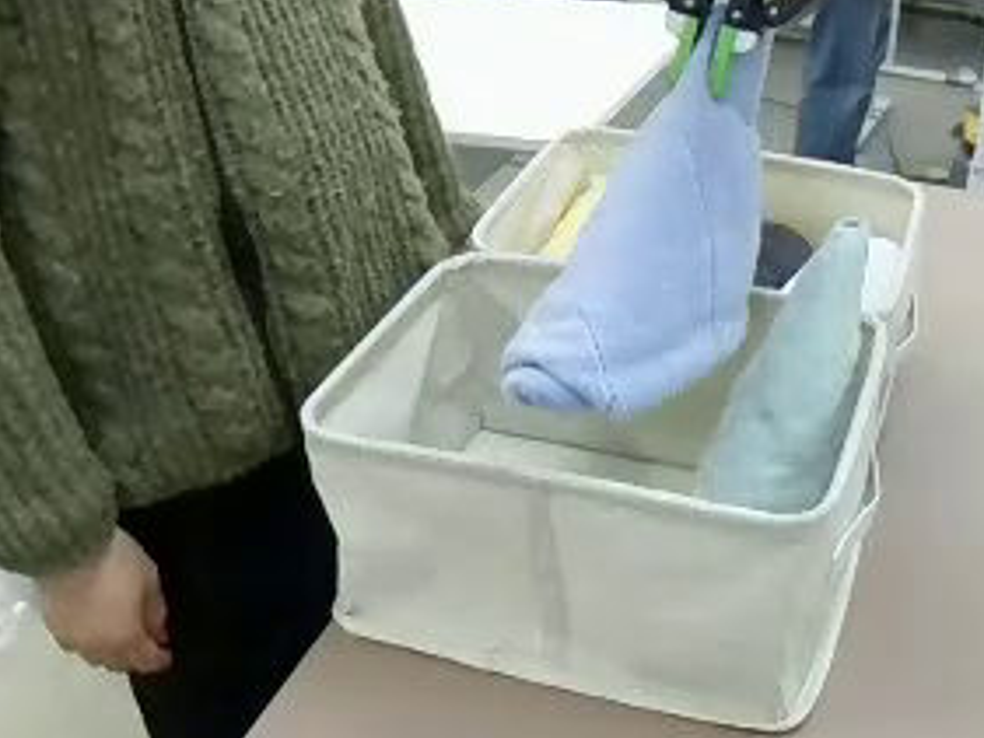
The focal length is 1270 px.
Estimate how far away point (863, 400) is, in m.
0.636
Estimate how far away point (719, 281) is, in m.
0.615
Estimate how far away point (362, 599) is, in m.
0.703
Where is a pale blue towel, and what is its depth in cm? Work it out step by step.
Position in the image: (772, 459)
Edge pixels: (759, 350), (848, 390)
Size in pixels = √((848 - 759)² + (390 - 350)²) = 98 px
True size ≈ 5.2 cm
Depth = focal length · true size / size in pixels = 1270 · 5.2 / 98 = 67.4 cm
